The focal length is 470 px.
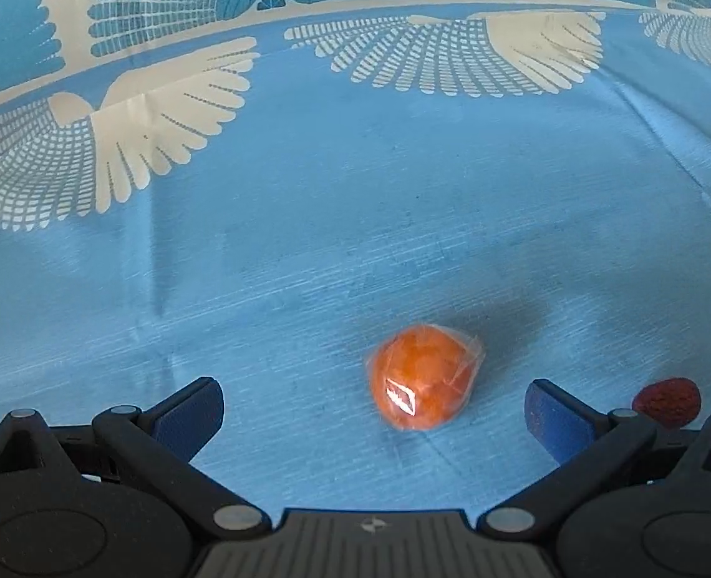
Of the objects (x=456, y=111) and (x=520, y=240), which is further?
(x=456, y=111)

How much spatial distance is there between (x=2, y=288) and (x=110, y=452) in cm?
20.7

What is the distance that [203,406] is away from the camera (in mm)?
123

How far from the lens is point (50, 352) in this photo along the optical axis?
7.55 inches

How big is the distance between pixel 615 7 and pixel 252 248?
1.391 feet

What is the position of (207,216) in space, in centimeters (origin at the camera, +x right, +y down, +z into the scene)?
(-7.6, -3.7, 22.8)

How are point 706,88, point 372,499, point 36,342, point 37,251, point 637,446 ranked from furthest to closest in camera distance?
point 706,88 → point 37,251 → point 36,342 → point 372,499 → point 637,446

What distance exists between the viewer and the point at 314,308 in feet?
0.65

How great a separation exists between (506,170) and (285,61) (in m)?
0.17

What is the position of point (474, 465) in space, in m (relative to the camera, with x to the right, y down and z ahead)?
(0.043, 0.065, 0.158)

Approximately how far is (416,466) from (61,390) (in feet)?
0.53

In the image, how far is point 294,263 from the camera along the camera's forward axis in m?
0.21

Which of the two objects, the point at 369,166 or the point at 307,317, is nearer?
the point at 307,317

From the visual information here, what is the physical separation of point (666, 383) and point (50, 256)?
31.0 centimetres

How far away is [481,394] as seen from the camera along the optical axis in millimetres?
172

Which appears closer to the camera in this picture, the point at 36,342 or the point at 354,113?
the point at 36,342

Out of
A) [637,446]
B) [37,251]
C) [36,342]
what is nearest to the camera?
[637,446]

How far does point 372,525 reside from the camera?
0.06 m

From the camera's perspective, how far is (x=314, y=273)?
0.677 feet

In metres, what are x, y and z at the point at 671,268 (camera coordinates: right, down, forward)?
(0.158, -0.009, 0.195)

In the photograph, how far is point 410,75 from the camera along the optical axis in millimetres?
283

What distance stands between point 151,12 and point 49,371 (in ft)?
0.83

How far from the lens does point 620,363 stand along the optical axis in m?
0.17
